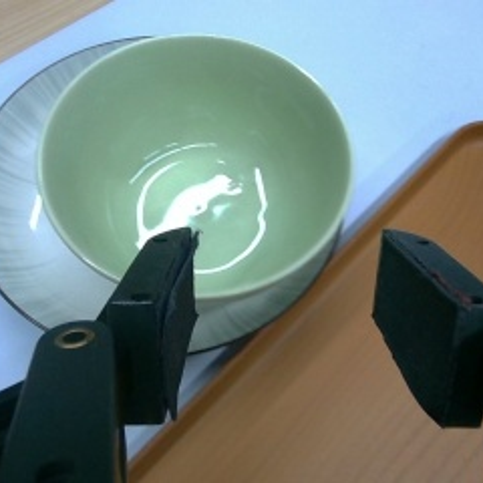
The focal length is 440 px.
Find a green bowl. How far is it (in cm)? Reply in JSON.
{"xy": [194, 135], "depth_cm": 23.3}
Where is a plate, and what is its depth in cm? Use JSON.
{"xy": [49, 286], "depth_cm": 20.3}
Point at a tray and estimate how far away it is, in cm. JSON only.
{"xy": [306, 415], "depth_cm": 19.8}
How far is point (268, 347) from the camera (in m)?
0.208
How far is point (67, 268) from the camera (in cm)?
21.3
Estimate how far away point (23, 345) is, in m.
0.203
